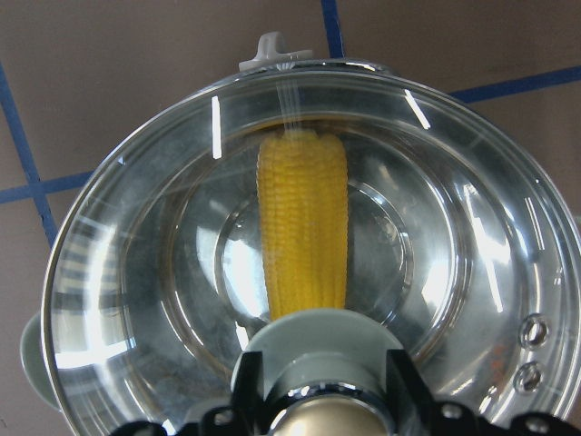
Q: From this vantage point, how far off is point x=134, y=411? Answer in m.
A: I'd estimate 0.214 meters.
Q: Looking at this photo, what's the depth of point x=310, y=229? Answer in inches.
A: Looks like 8.9 inches.
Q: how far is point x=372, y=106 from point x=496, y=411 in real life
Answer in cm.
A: 17.0 centimeters or so.
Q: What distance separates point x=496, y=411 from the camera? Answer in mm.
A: Around 219 millimeters.
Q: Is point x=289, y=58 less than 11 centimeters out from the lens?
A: no
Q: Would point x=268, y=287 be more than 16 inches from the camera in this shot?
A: no
